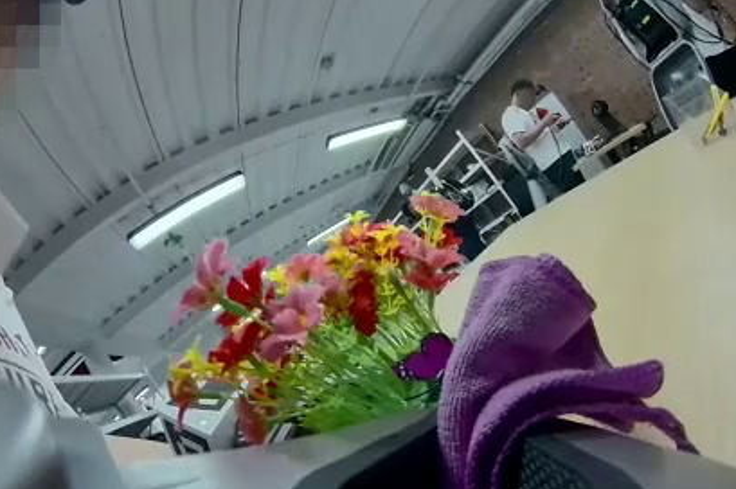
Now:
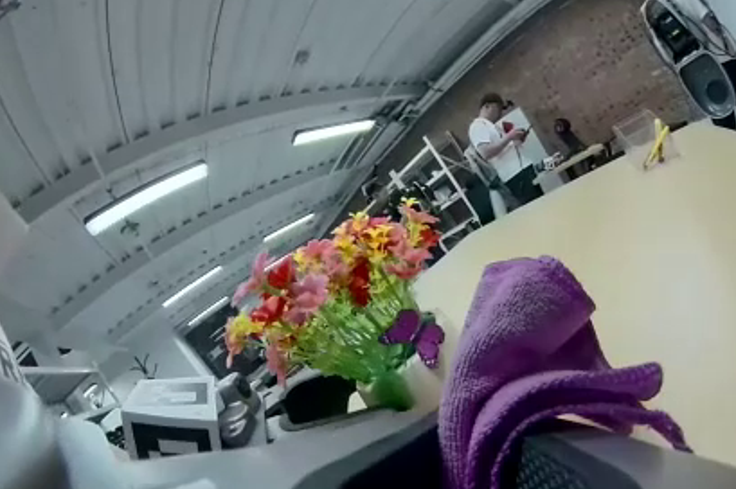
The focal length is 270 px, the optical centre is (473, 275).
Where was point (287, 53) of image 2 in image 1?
[311, 60]
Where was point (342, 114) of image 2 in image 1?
[374, 115]
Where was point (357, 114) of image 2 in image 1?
[388, 114]
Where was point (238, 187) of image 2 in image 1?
[278, 195]
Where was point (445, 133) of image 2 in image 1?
[478, 126]
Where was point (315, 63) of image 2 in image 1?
[341, 67]
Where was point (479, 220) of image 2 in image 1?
[518, 212]
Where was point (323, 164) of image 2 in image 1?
[359, 166]
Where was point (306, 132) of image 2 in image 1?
[339, 136]
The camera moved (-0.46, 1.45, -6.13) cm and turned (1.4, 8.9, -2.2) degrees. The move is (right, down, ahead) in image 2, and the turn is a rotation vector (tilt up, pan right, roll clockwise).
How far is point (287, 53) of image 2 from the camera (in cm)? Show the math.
Same point in image 1: (311, 60)
Lens distortion: too large to triangulate
Depth ≈ 171.5 cm
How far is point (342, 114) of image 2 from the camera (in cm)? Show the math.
Same point in image 1: (374, 115)
Lens distortion: too large to triangulate
Depth ≈ 329.7 cm
